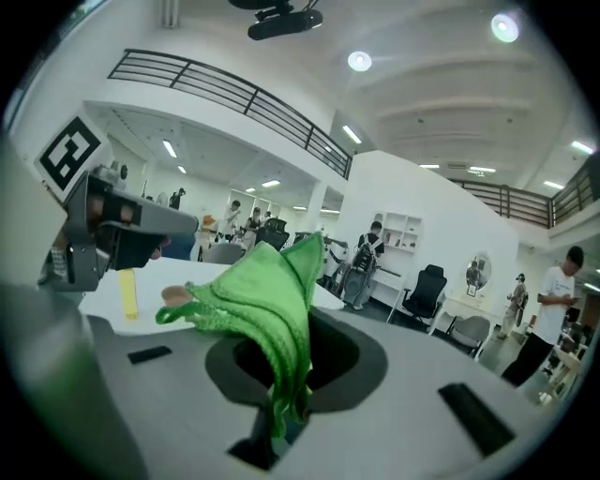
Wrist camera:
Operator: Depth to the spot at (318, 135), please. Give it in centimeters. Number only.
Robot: 301.8
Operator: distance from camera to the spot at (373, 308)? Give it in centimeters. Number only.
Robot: 231.7
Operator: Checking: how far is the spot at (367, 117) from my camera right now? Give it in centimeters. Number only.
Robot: 364.7
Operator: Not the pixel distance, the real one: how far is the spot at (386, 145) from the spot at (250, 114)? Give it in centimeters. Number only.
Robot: 523.6
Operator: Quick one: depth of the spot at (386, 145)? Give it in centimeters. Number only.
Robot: 455.8
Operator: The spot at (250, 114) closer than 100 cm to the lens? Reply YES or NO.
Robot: NO
